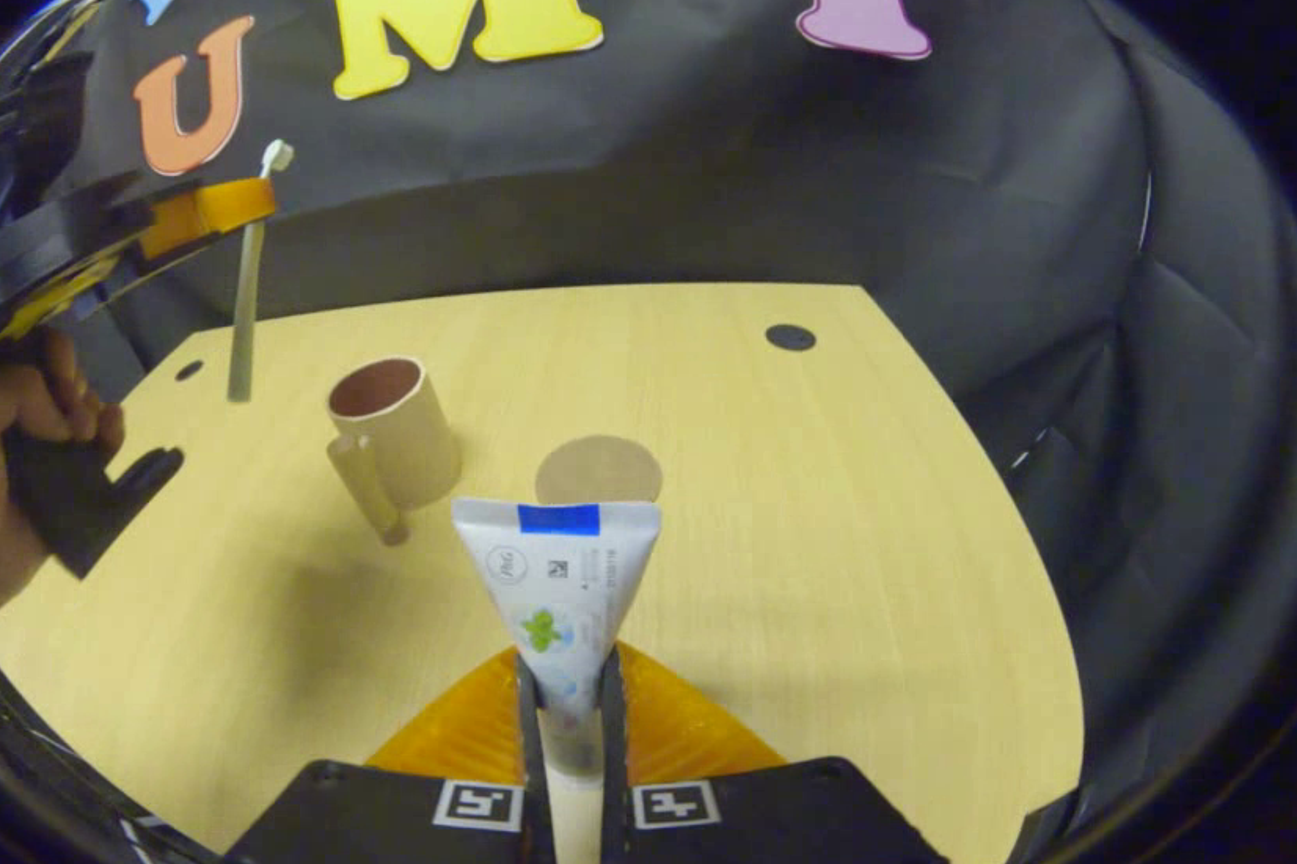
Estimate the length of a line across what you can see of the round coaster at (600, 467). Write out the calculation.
Physical size ≈ 8.9 cm
Edge pixels: (539, 468), (661, 468)
Apparent size = 661 − 539 = 122 px
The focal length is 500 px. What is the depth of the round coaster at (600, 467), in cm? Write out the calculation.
Depth = focal length × physical size ÷ apparent size = 500 × 8.9 ÷ 122 = 36.5 cm
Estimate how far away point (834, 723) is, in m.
0.198
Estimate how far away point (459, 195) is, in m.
0.537
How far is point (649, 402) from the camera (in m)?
0.418
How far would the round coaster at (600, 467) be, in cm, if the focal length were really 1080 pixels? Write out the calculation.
Depth = focal length × physical size ÷ apparent size = 1080 × 8.9 ÷ 122 = 78.8 cm
